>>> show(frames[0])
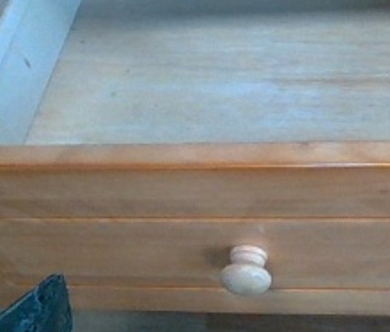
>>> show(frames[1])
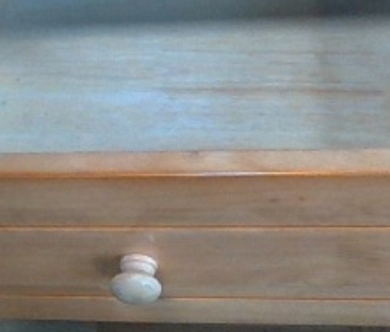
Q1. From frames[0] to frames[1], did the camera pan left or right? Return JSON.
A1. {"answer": "right"}

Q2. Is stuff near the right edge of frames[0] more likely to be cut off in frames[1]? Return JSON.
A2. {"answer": "no"}

